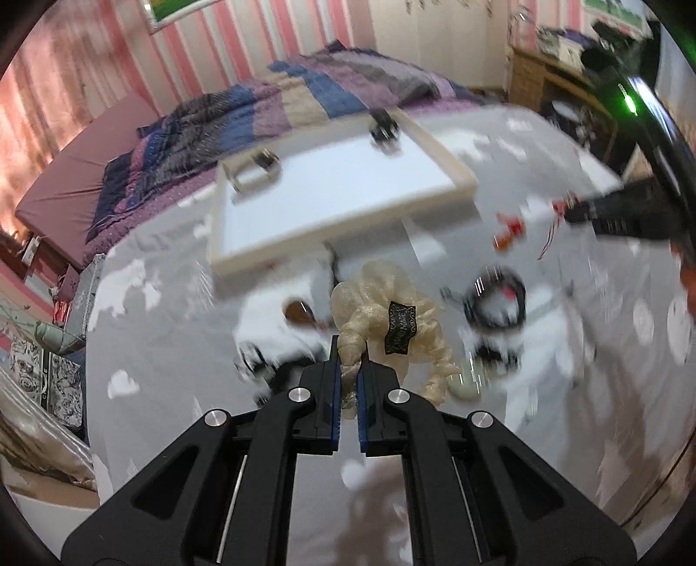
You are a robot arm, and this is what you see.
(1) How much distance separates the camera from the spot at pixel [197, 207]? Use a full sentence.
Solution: The range from the camera to the spot at pixel [197, 207] is 38.0 centimeters.
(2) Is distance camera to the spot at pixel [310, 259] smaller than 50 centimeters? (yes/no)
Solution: yes
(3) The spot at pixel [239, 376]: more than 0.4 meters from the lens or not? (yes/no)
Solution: no
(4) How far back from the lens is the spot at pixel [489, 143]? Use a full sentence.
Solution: From the viewpoint of this photo, the spot at pixel [489, 143] is 37.0 centimeters away.
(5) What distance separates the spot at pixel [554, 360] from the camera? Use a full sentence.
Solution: The range from the camera to the spot at pixel [554, 360] is 18.9 centimeters.
